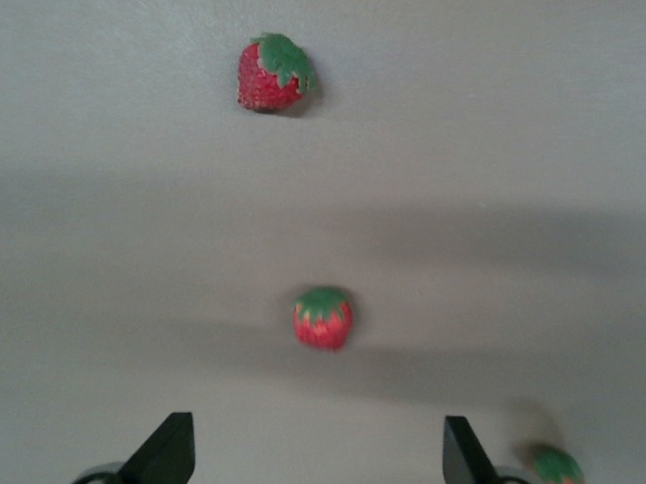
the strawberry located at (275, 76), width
1.3 inches.
